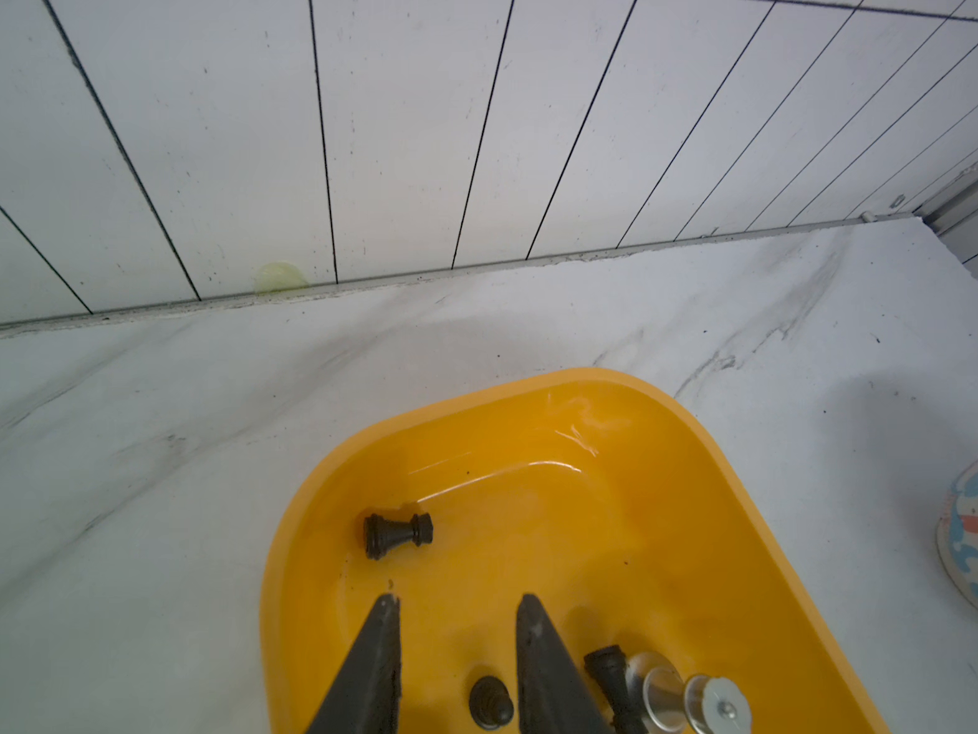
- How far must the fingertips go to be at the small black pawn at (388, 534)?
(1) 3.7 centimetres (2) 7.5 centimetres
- (2) 7.5 centimetres
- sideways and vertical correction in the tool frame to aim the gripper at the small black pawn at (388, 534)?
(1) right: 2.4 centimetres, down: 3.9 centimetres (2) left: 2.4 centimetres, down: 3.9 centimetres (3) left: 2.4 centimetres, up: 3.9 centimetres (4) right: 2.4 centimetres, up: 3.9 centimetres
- (2) left: 2.4 centimetres, down: 3.9 centimetres
